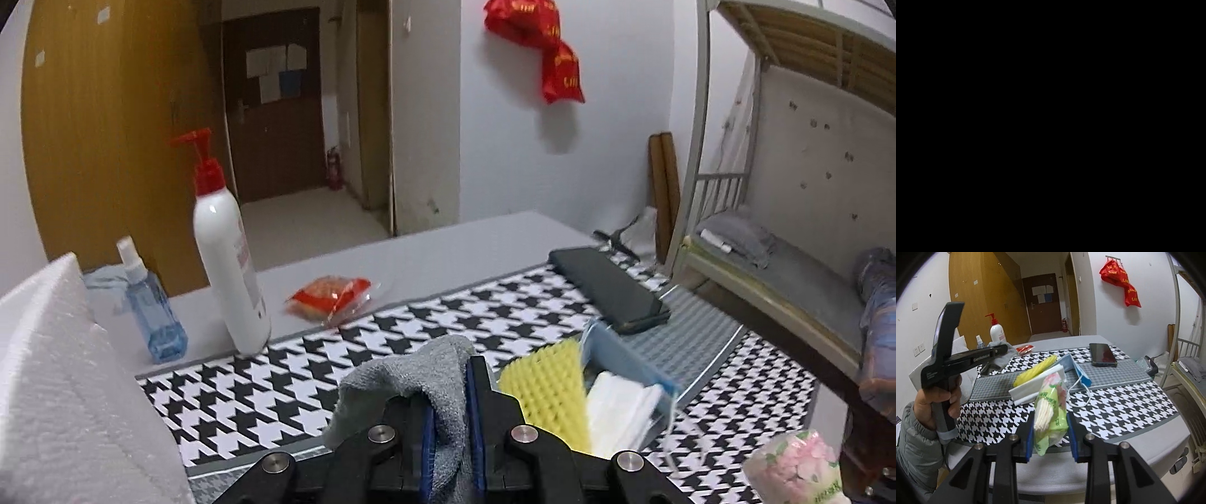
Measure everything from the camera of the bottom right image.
Nearer to camera: the spot at x=1019, y=318, or the yellow sponge at x=1035, y=370? Format: JSON

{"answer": "yellow sponge at x=1035, y=370"}

Which lies at a shorter distance from the camera: the green tissue pack at x=1051, y=407 or the black phone at x=1103, y=354? Format: JSON

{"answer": "green tissue pack"}

Tell me how much more distant the spot at x=1110, y=330 is than the spot at x=1129, y=406. Answer in millimetres. Format: JSON

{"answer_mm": 1003}

Ranking the spot at x=955, y=338 and the spot at x=996, y=391 by distance from the camera, which comes out farther? Format: JSON

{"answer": "spot at x=955, y=338"}

How far into the scene is the spot at x=1058, y=438, counting from the camera in millimetres? Format: JSON

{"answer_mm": 105}

Checking: how far is the spot at x=1019, y=461 from my camera right now in millimetres? Format: JSON

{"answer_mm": 66}

